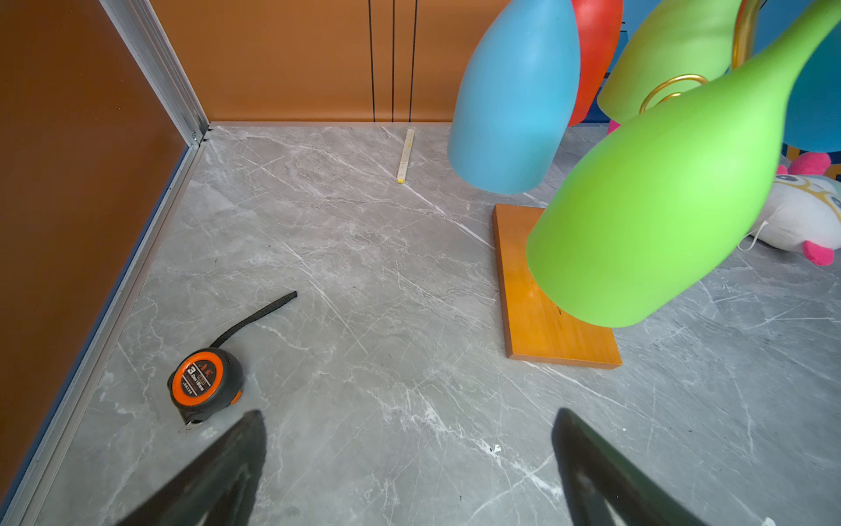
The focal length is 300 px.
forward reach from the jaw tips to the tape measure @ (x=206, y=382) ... 0.137 m
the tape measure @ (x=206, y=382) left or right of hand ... left
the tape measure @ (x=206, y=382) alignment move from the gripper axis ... 0.186 m to the left; 0.131 m down
